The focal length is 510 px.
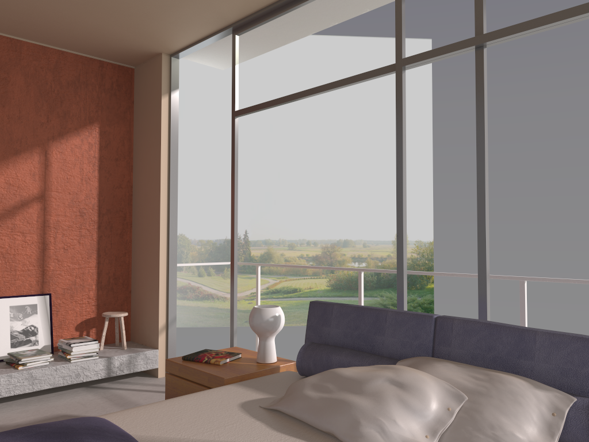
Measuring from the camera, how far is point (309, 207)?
22.1 m

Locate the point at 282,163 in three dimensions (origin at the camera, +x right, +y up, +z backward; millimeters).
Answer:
(-511, 2505, -22103)

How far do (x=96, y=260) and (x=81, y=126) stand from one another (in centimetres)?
133

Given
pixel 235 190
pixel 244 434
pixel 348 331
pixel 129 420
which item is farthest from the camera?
pixel 235 190

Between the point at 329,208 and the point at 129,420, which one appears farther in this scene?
the point at 329,208

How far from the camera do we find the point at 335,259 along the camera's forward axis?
72.6 ft

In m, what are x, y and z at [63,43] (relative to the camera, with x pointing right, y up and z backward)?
(-2.16, 1.66, -4.78)

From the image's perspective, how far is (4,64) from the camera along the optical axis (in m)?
4.56

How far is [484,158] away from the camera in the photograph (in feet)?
9.02

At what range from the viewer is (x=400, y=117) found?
3.10 metres

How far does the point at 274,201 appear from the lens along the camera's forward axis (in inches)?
867

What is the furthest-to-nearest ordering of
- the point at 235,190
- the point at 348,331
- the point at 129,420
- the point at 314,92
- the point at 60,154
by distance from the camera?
the point at 60,154 → the point at 235,190 → the point at 314,92 → the point at 348,331 → the point at 129,420

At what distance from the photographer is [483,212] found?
2.75m

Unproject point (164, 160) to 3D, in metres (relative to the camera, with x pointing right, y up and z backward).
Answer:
(-1.28, 0.59, -4.99)

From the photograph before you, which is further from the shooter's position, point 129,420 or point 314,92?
point 314,92

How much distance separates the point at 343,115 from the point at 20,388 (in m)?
19.8

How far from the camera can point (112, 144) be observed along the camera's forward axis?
523 cm

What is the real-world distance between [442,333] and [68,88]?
4255 mm

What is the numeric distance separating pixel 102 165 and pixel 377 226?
711 inches

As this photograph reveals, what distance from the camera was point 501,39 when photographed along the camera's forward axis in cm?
268

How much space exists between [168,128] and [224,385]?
3107 mm

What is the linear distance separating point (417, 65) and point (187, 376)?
2324mm

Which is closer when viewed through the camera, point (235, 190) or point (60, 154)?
point (235, 190)
